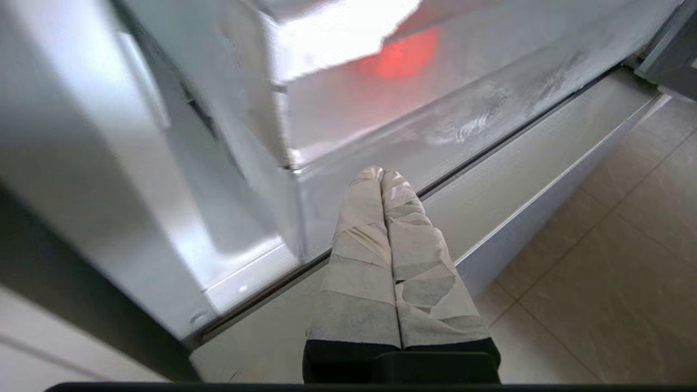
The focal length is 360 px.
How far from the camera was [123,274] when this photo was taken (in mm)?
182

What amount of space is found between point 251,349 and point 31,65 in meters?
0.20

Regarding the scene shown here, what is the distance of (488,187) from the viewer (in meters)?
0.30

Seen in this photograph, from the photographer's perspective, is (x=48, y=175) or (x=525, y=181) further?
(x=525, y=181)

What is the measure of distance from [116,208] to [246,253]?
88 mm

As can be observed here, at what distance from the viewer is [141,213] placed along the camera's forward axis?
0.17 meters

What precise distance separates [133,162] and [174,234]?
0.161ft

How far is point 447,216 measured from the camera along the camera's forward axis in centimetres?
28.2

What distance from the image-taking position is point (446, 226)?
10.91 inches

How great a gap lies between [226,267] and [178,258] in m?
0.04

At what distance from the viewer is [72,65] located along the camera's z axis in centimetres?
12.0

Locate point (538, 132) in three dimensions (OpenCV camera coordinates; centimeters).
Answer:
(18.3, -6.6, 33.7)

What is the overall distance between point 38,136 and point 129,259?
0.07 m

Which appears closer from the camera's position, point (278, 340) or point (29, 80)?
point (29, 80)

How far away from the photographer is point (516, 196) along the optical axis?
29.5 cm

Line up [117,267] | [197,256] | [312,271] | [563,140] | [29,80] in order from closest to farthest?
[29,80] → [117,267] → [197,256] → [312,271] → [563,140]

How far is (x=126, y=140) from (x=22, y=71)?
38 mm

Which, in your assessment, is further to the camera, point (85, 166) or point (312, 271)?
point (312, 271)

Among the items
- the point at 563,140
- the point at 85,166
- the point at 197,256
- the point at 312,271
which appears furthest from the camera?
the point at 563,140

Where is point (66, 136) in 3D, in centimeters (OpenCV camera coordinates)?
(-10.5, -2.4, 13.1)

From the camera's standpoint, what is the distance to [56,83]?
4.71 inches

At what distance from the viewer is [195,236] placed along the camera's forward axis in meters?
0.20

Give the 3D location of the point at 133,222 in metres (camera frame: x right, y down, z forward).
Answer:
(-0.103, 0.010, 0.169)
